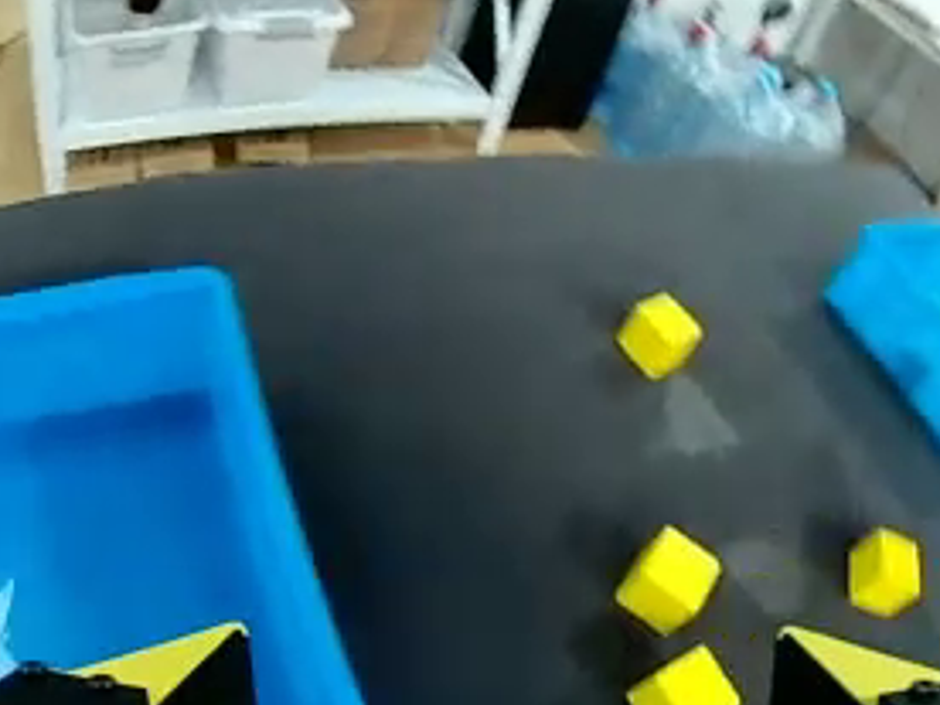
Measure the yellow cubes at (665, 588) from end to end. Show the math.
Physical size ≈ 4.1 cm
Edge pixels: (644, 620), (695, 544)
Apparent size = √((695 − 644)² + (620 − 544)²) = 92 px
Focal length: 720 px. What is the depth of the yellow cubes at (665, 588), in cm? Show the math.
Depth = focal length × physical size / apparent size = 720 × 4.1 / 92 = 32.1 cm
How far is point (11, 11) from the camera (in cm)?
167.5
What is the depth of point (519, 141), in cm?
191.1
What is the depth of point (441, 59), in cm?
180.0
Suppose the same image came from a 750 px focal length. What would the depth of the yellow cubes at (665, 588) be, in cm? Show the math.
Depth = focal length × physical size / apparent size = 750 × 4.1 / 92 = 33.4 cm
